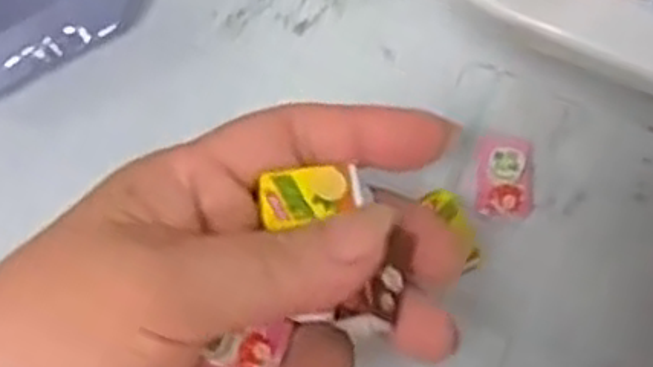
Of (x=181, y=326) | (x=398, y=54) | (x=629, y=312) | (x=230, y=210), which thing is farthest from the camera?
(x=398, y=54)

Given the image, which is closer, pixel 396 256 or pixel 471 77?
pixel 396 256

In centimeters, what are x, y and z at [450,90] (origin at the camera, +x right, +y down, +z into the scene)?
(4.1, -3.1, 31.7)

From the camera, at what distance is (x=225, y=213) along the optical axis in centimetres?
24.4

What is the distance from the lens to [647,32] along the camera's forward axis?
24.6 cm

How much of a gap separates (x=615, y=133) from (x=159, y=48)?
0.155 meters

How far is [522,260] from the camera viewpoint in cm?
30.0

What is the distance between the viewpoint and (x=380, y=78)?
32.1cm

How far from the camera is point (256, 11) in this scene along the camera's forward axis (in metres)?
0.328

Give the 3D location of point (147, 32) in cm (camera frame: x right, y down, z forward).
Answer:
(-6.0, -5.1, 32.9)

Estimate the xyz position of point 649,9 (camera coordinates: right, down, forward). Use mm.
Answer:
(85, -46, 246)

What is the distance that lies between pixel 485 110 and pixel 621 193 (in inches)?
2.03

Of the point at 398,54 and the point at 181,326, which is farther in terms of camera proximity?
the point at 398,54

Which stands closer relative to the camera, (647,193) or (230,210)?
(230,210)

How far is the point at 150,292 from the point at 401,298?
0.060 metres

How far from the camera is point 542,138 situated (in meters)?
0.309

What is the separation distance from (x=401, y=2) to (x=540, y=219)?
0.088 meters

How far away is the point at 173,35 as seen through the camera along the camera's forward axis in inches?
12.94

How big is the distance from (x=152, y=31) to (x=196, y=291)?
5.46 inches

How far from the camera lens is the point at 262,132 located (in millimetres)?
247

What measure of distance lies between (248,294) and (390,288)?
0.114ft

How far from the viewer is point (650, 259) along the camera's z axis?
29.5 cm

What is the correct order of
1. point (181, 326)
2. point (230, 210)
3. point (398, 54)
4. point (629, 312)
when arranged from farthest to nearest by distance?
point (398, 54)
point (629, 312)
point (230, 210)
point (181, 326)
